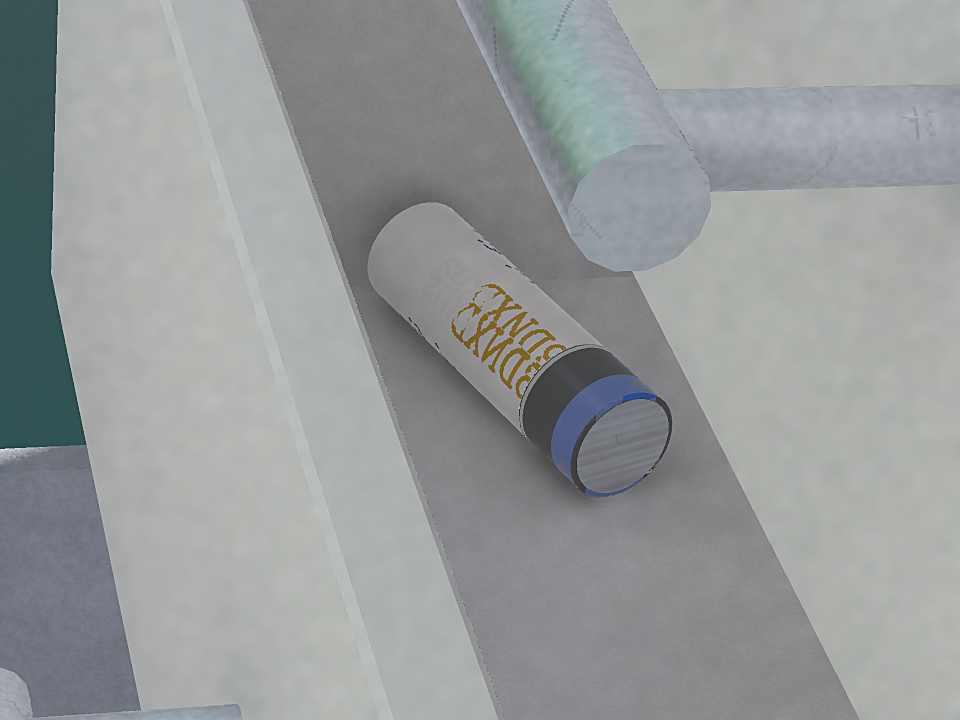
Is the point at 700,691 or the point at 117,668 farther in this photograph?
the point at 117,668

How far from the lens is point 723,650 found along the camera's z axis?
1.589ft

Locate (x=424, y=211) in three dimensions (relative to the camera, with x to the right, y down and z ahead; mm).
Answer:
(-10, -27, 552)

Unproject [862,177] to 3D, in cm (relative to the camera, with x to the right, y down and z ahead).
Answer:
(2.9, -1.4, 23.1)

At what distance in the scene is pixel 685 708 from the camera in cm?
47.1

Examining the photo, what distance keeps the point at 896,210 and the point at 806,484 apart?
3.4 centimetres

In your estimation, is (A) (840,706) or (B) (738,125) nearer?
(B) (738,125)

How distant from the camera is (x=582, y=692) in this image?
47.2cm

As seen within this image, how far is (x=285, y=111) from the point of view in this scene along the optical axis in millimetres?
385

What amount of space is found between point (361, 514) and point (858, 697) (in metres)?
0.07

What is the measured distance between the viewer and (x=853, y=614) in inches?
10.42

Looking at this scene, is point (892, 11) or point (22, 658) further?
point (22, 658)

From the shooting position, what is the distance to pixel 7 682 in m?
0.36

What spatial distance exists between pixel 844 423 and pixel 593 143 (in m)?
0.06

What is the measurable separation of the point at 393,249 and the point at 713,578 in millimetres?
93

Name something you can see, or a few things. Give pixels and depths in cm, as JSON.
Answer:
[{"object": "battery", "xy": [520, 350], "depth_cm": 52.1}]

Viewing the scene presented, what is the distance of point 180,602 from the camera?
413mm

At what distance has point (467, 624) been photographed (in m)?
0.30
